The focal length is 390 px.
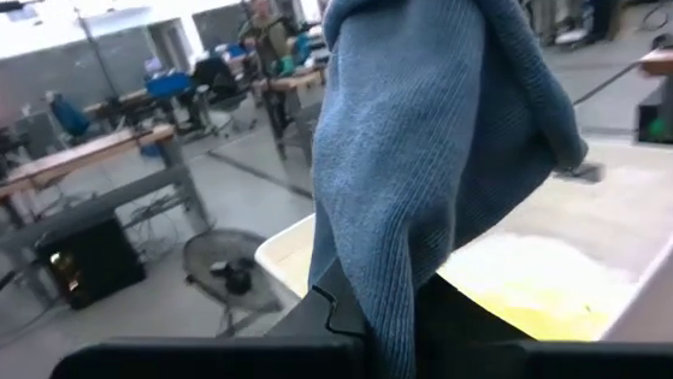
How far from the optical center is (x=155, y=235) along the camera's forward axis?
10.074 ft

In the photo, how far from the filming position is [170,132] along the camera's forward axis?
9.043ft

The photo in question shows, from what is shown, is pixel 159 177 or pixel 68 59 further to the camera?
pixel 68 59

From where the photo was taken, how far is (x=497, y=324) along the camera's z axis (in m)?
0.061

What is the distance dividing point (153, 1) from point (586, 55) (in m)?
4.982

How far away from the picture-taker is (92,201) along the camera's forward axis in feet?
8.208

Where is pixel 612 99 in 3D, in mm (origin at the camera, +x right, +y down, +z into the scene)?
(2268, -742, 3199)

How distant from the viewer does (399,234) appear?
7.3 cm

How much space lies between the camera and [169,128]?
2753 millimetres

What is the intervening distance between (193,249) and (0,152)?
6.367 ft

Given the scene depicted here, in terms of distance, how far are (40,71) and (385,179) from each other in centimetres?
497.5

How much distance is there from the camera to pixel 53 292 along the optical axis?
2528 millimetres

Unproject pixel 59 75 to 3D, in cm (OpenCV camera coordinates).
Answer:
(-286.0, -118.1, 397.9)

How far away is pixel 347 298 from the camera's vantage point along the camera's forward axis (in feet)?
0.232

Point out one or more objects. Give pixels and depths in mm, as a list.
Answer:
- blue-grey cloth (429,155): 77 mm

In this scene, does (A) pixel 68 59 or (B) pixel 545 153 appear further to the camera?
(A) pixel 68 59

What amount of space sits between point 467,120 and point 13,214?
125.97 inches

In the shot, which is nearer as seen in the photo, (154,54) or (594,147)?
(594,147)
